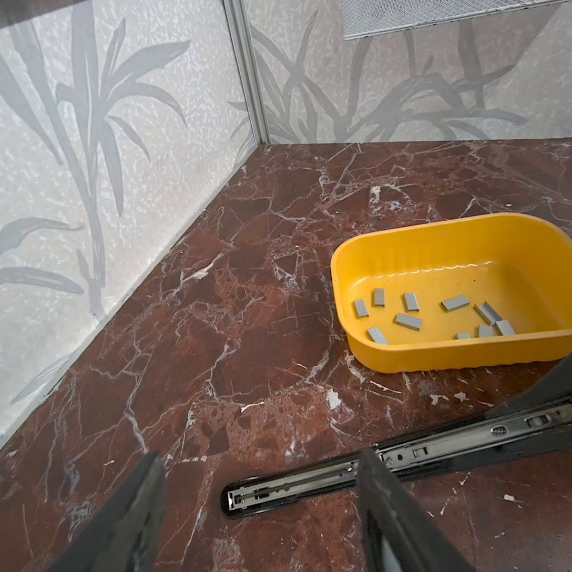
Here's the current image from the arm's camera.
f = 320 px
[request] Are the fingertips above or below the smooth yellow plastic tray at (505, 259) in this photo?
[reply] below
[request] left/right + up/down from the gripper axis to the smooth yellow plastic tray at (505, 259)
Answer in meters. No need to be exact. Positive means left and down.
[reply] -0.31, 0.06
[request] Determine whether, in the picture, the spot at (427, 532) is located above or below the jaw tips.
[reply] below
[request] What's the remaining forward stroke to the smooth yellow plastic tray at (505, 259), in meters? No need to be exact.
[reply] 0.31
